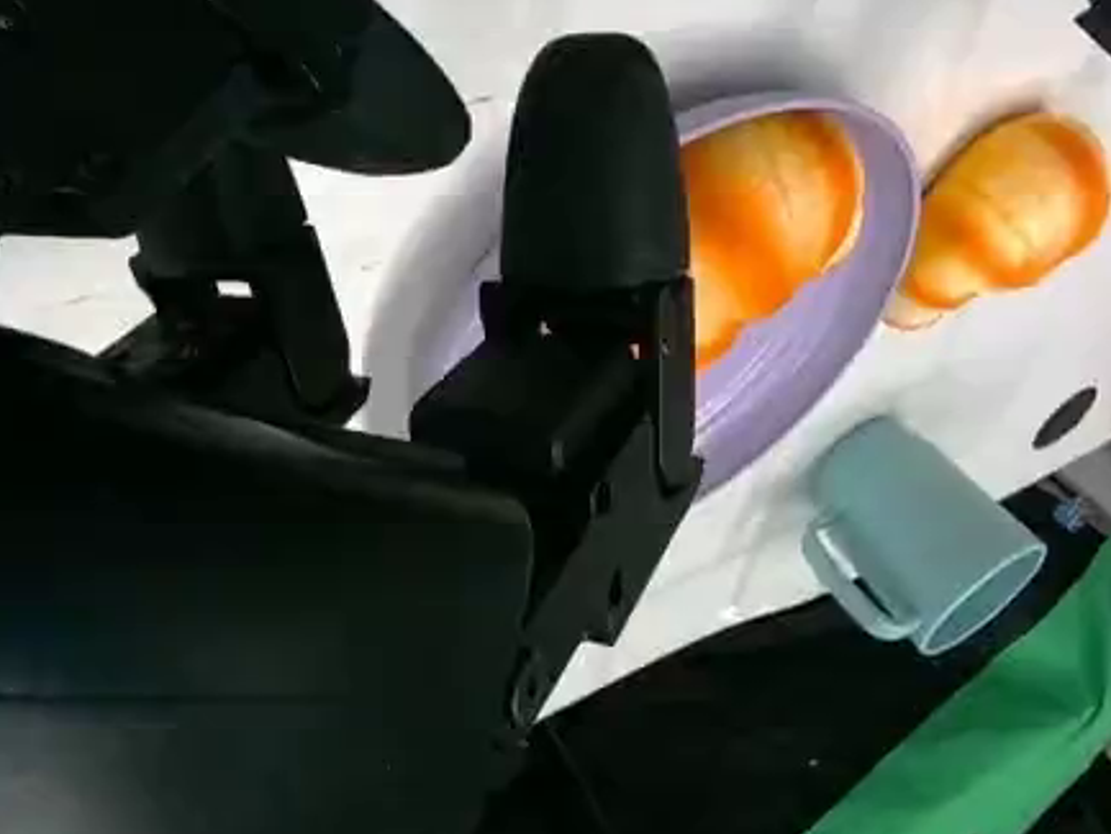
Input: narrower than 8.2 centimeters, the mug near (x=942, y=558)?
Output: no
